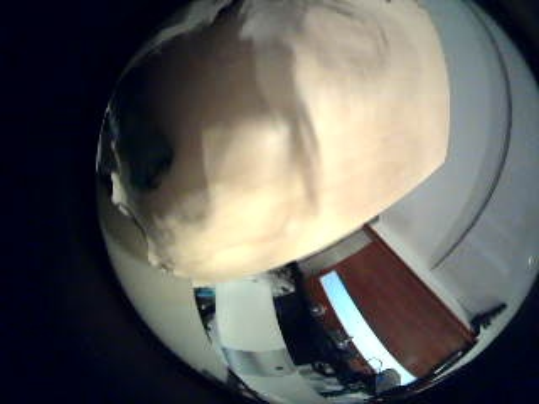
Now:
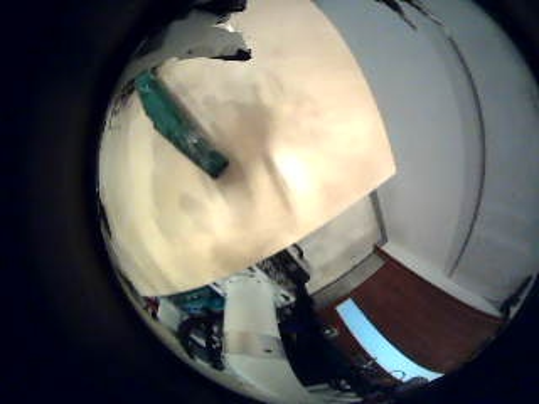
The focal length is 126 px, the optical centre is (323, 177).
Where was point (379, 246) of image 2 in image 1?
[370, 225]
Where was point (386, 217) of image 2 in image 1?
hidden
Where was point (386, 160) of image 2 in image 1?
[444, 146]
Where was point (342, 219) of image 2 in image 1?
hidden
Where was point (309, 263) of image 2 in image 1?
hidden
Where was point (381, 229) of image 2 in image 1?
hidden
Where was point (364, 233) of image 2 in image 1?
hidden
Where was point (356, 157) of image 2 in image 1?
[427, 132]
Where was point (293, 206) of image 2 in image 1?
[336, 197]
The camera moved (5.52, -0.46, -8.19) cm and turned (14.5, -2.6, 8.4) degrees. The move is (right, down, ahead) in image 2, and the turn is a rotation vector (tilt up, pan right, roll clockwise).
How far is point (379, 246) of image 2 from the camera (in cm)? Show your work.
In image 1: (370, 225)
Lens distortion: too large to triangulate
Depth ≈ 122.4 cm
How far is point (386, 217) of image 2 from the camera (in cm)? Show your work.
In image 1: hidden, so can't triangulate
Depth ≈ 109.2 cm
